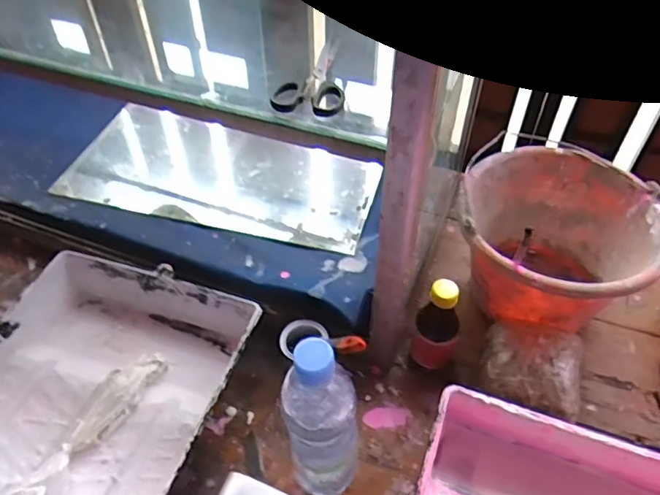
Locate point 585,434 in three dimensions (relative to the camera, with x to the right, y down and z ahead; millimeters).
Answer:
(259, 189, 550)

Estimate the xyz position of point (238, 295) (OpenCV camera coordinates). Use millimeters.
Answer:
(-120, 63, 711)

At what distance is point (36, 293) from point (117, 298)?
10.1 cm

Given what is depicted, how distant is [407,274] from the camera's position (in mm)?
552

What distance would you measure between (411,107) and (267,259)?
0.404 meters

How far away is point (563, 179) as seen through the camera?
74.7 cm

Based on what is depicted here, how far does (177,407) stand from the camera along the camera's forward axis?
631mm

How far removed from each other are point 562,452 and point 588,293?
0.549 feet

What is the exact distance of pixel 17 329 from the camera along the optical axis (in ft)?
2.272

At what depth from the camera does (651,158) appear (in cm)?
122.8

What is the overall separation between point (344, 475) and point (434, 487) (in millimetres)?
100

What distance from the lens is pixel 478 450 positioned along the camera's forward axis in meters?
0.627

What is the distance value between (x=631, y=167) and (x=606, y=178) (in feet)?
2.132

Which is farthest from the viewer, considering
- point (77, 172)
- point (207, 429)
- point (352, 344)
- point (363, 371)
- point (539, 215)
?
point (77, 172)

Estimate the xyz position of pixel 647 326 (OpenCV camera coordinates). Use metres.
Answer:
(0.450, 0.112, 0.768)

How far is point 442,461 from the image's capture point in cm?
61.5

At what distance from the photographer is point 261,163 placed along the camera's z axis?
3.030 ft

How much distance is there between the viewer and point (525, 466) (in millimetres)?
626

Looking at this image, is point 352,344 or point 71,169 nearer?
point 352,344

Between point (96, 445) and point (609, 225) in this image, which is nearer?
point (96, 445)

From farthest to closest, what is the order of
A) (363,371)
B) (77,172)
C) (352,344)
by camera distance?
(77,172) > (363,371) > (352,344)

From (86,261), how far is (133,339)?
127mm

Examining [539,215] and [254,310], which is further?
[539,215]
